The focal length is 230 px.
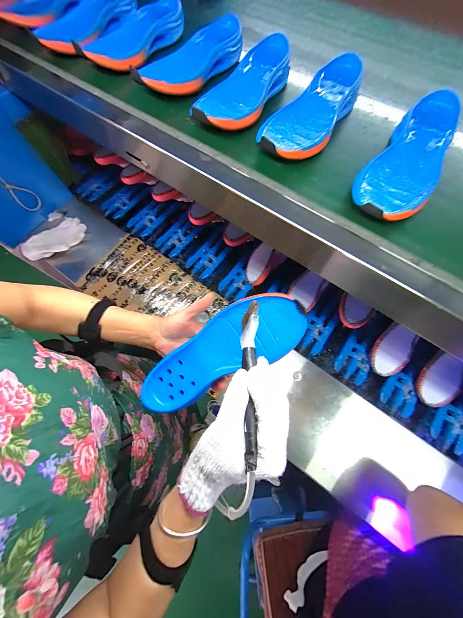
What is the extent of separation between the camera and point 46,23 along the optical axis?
49.9 cm

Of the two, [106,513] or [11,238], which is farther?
[11,238]

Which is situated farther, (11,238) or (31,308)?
(11,238)

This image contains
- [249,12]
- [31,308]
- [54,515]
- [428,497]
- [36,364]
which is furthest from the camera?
[249,12]

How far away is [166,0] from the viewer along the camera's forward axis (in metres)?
0.485

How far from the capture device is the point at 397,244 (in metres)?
0.332

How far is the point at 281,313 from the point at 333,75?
1.439 ft

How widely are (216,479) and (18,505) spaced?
0.152 meters

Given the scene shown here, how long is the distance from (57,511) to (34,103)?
84.3 centimetres

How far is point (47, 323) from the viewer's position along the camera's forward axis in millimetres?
367

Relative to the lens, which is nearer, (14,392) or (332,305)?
(14,392)

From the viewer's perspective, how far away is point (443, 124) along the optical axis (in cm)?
36.3

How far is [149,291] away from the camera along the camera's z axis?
0.719 meters

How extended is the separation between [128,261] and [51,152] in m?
0.422

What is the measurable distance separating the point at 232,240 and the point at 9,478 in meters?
0.638

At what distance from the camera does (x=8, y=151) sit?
26.93 inches

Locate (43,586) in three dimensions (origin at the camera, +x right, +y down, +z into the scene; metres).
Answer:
(-0.128, 0.190, 0.159)

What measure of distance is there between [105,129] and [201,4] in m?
0.444

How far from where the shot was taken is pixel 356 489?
1.838ft

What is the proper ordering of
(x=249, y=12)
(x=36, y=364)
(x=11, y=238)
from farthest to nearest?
(x=11, y=238) > (x=249, y=12) > (x=36, y=364)

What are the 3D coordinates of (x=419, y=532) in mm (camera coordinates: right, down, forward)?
(330, 392, 410)

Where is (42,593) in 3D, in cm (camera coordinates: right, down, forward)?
(-12.8, 19.2, 15.8)

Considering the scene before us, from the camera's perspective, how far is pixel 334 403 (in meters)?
0.599
